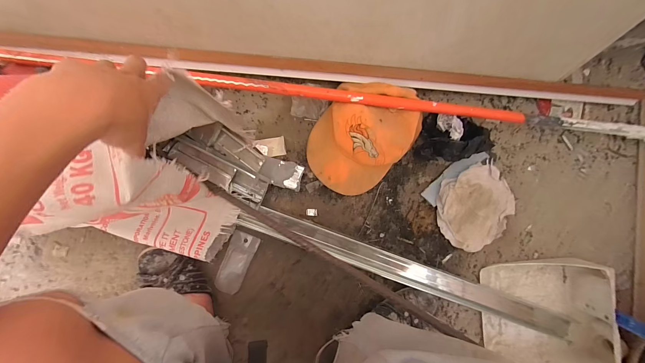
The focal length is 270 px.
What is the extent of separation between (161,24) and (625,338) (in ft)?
3.418

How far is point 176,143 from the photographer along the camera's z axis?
1.580 ft

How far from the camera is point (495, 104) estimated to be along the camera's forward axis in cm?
59.8

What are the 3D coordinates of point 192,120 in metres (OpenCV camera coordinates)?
(-0.200, -0.094, 0.419)

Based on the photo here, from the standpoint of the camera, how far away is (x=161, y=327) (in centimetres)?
24.8

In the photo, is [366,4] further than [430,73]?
No

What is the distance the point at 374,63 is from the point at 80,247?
25.65 inches

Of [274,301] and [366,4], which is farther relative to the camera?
[274,301]

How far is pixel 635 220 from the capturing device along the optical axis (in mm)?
617

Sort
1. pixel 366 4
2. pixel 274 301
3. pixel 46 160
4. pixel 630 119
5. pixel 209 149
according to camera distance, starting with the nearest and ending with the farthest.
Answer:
pixel 46 160, pixel 366 4, pixel 209 149, pixel 274 301, pixel 630 119

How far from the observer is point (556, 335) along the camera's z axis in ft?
1.999

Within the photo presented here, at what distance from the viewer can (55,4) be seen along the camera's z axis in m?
0.424

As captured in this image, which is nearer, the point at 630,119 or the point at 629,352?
the point at 629,352

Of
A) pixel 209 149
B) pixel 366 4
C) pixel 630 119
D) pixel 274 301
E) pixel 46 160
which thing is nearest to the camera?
pixel 46 160

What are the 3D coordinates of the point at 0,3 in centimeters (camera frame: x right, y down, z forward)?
(-50.0, -27.7, 42.4)

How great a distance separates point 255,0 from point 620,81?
2.711ft

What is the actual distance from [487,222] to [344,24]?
1.589 feet

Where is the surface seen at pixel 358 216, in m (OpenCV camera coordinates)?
(0.075, 0.074, 0.573)

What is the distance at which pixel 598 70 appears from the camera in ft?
2.048

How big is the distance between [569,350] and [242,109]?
872mm

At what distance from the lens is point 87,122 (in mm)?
191

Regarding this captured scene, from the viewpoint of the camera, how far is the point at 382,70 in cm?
51.4

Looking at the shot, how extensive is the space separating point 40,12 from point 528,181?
961 millimetres
